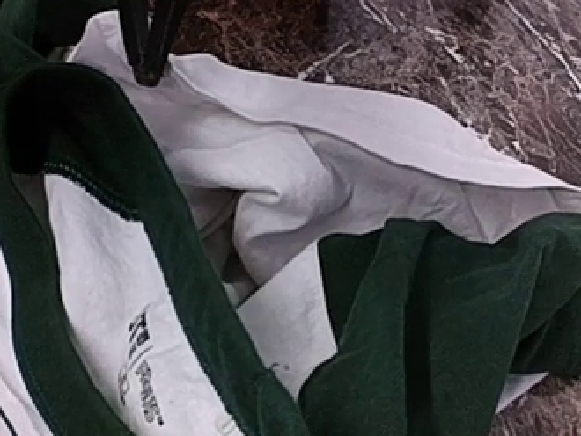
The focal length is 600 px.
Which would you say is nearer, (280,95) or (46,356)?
(46,356)

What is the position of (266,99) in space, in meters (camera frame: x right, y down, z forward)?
(-0.011, -0.053, 0.267)

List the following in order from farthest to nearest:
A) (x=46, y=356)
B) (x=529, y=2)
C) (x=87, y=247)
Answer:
(x=529, y=2)
(x=87, y=247)
(x=46, y=356)

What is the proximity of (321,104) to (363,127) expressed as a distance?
0.90 inches

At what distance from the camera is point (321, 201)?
0.850 feet

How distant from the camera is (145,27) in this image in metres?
0.25

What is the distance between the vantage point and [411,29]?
1.528ft

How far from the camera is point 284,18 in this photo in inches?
17.08

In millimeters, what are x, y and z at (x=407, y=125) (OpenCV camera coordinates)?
(61, -48, 307)

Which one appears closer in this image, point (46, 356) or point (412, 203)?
point (46, 356)

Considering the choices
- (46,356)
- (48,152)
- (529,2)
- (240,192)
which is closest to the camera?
(46,356)

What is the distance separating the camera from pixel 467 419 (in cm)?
19.1

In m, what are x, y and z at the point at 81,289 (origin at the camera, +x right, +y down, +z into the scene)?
(-0.067, 0.022, 0.184)

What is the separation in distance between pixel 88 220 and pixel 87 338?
4.4 centimetres

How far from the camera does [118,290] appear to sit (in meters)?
0.18

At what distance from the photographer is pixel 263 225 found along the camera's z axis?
255 mm

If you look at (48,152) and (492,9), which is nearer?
(48,152)

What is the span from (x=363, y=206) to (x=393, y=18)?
0.828 feet

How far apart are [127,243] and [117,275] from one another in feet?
0.04

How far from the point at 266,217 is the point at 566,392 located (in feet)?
0.67

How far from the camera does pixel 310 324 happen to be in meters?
0.23

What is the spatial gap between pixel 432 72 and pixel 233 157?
0.799 feet

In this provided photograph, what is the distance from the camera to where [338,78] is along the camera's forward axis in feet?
1.35
